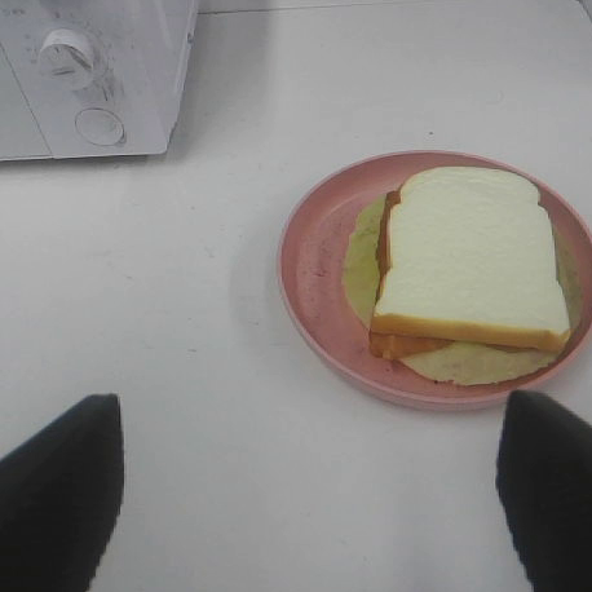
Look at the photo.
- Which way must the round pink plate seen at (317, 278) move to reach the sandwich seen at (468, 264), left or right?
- right
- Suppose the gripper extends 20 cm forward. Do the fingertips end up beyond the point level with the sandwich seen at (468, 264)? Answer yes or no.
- no
